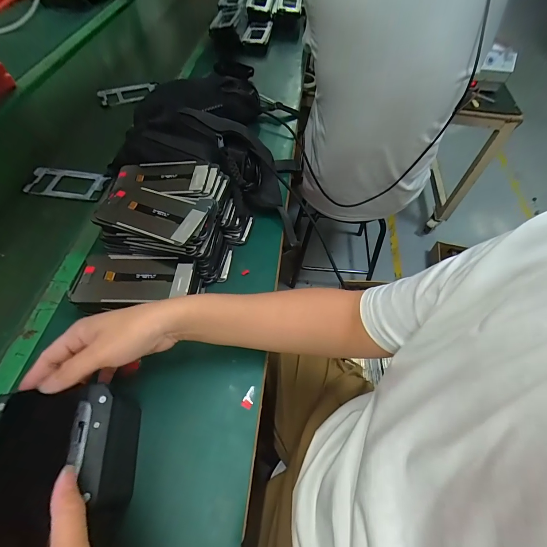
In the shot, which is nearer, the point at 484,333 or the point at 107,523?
the point at 484,333

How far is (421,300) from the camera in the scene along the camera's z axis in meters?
0.297

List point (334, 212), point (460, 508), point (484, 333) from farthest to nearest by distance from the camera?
point (334, 212) → point (484, 333) → point (460, 508)

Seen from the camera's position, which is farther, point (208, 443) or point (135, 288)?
point (135, 288)

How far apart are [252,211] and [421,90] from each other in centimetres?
41.2

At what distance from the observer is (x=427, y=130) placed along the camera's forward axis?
0.698 metres

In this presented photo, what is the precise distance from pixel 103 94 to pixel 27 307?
60.2cm

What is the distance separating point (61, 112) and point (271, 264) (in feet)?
2.372

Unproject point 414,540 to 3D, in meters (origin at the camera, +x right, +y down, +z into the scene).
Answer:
(0.098, 0.187, 0.211)

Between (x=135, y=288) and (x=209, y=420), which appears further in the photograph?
(x=135, y=288)

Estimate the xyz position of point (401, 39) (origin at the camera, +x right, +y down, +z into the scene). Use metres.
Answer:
(0.173, -0.317, 0.410)

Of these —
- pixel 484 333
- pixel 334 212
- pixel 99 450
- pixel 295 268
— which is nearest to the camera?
pixel 484 333

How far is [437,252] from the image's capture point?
1444 mm

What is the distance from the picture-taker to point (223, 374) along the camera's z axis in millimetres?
390

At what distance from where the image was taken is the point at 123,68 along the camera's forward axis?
126.7cm

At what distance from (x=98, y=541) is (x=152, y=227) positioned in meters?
0.338

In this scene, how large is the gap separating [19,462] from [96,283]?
10.01 inches

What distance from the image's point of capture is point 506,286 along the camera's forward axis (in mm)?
228

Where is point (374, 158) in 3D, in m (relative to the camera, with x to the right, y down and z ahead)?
(0.259, -0.293, 0.773)

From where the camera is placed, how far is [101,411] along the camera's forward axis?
0.290 meters

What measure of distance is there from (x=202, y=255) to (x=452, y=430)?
0.335 m

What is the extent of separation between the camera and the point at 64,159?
33.94 inches

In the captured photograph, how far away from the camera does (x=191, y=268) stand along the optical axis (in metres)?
0.414
